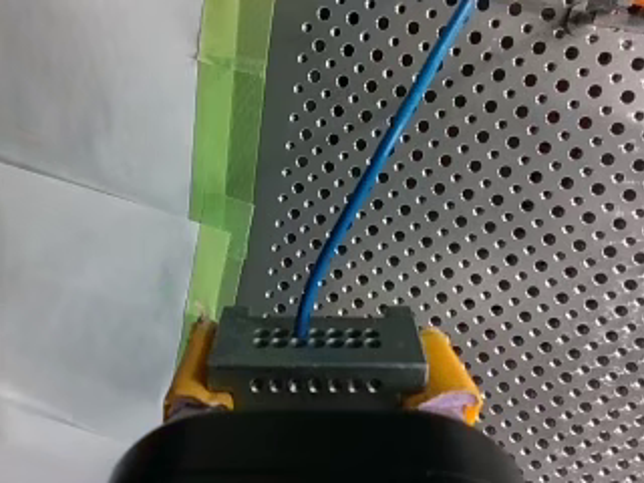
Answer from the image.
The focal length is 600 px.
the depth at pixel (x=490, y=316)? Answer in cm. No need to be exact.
Roughly 45 centimetres.
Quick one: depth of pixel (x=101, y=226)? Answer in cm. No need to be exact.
Roughly 50 centimetres.
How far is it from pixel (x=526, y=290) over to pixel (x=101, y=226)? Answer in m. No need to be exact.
Roughly 0.34 metres.
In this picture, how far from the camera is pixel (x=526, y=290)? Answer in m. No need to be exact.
Roughly 0.44 metres.
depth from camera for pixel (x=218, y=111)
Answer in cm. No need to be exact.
Roughly 44 centimetres.
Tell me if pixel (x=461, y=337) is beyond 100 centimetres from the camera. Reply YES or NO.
NO.
